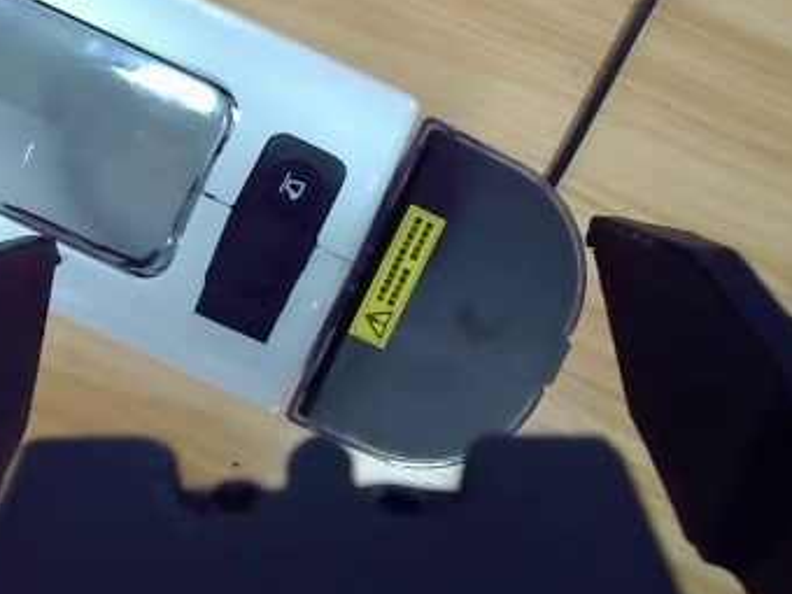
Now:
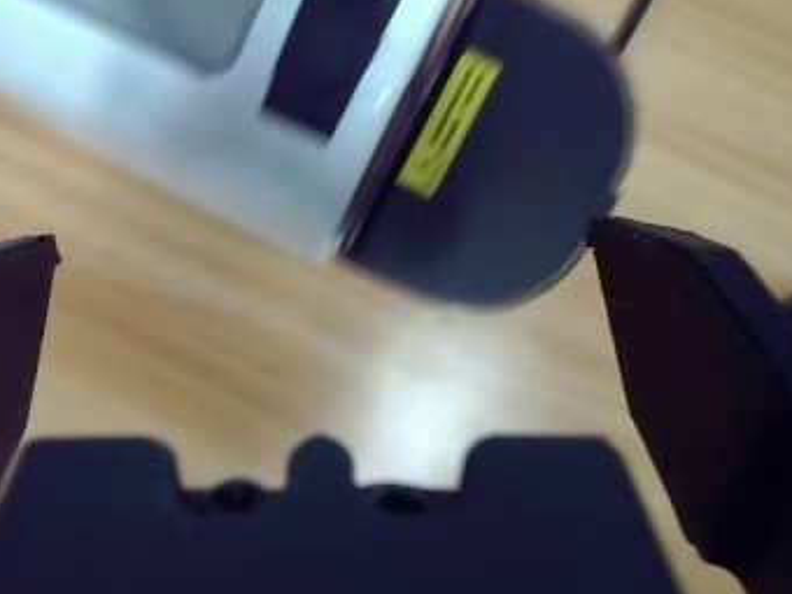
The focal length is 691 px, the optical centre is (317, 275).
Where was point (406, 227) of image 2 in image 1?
[357, 385]
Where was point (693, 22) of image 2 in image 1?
[654, 103]
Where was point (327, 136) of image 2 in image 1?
[263, 341]
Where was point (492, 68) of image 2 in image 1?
[439, 219]
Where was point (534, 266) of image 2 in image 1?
[489, 416]
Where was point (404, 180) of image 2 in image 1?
[354, 334]
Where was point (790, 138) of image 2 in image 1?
[754, 217]
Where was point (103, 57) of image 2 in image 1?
hidden
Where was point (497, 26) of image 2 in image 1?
[445, 177]
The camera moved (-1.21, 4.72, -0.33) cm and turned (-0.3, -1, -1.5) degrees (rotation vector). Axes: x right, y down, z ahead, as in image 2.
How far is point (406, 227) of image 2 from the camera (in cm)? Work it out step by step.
Match in image 1: (357, 385)
Lens distortion: small
Corrected for the turn = (357, 385) rotated by (0.3, 1, 1.5) degrees = (366, 383)
Disparity in y = 383 - 227 = 156 px
Pixels from centre = 383 - 275 = 108 px
Depth = (focal length * move down - pixels from centre * move ahead) / disparity = (691 * 4.72 - 108 * (-0.33)) / 156 = (3261.52 - (-35.64)) / 156 = 3297.16 / 156 = 21.1 cm
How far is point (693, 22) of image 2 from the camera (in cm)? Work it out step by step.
Match in image 1: (654, 103)
Lens distortion: small
Corrected for the turn = (654, 103) rotated by (0.3, 1, 1.5) degrees = (674, 107)
Disparity in y = 107 - 22 = 85 px
Pixels from centre = 107 - 275 = -168 px
Depth = (focal length * move down - pixels from centre * move ahead) / disparity = (691 * 4.72 - (-168) * (-0.33)) / 85 = (3261.52 - 55.44) / 85 = 3206.08 / 85 = 37.7 cm
